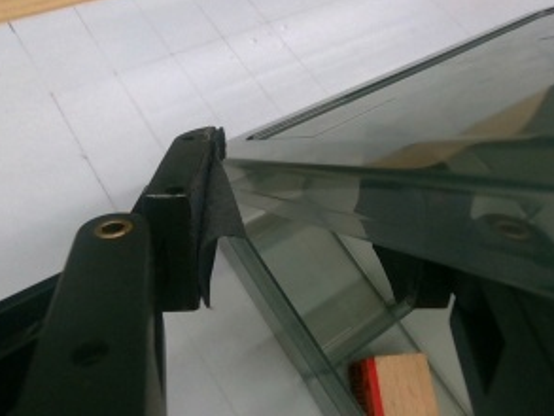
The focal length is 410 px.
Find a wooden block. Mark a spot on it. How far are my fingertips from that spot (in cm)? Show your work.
Where the fingertips would meet: at (289, 171), depth ~ 10.8 cm
Wooden block: at (392, 379), depth ~ 14.1 cm
Ahead = object depth - fingertip depth = 14.1 - 10.8 = 3.3 cm
Right of the fingertips ~ 3.7 cm
Down from the fingertips ~ 7.0 cm
Total distance = sqrt(ahead**2 + right**2 + down**2) = sqrt(3.3**2 + 3.7**2 + 7.0**2) = 8.6 cm
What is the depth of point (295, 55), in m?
0.228
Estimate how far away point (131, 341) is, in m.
0.056
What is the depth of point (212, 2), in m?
0.234
